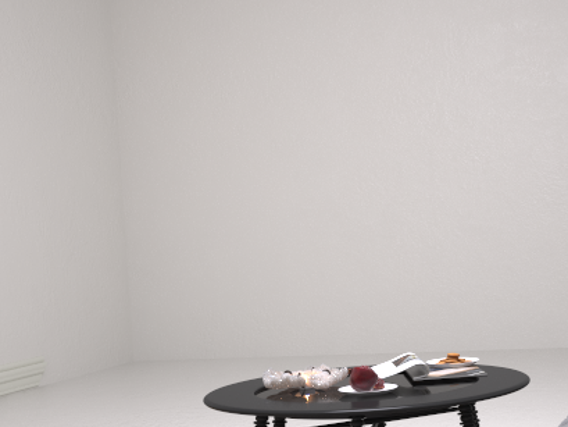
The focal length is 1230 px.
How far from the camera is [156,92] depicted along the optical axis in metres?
9.08

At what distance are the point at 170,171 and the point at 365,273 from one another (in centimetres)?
166

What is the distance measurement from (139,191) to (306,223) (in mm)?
1321

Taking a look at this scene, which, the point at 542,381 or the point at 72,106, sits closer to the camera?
the point at 542,381

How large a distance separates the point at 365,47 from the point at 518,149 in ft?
4.20

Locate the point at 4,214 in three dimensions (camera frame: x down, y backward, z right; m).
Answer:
(0.01, -7.74, -1.73)

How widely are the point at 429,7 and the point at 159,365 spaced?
313 centimetres

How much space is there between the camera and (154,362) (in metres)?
8.98

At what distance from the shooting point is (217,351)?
8940 millimetres

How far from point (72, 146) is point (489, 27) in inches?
116

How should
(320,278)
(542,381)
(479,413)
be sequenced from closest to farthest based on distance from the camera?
(479,413) < (542,381) < (320,278)

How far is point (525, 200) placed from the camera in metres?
8.13

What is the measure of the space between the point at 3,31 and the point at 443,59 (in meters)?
2.88

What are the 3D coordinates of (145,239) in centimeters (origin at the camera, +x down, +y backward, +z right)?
(20, -913, -102)

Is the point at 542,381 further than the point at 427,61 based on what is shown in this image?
No

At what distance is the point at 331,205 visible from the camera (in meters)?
8.62

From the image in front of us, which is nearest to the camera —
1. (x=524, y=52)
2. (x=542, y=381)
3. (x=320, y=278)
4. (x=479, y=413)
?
(x=479, y=413)

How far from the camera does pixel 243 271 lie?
8.85 metres

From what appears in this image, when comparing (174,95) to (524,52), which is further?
(174,95)

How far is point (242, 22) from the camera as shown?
8830 millimetres

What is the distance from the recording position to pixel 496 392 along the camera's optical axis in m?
3.22

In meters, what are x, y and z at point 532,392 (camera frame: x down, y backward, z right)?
(0.91, -6.17, 1.26)

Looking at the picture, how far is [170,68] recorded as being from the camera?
29.6 ft
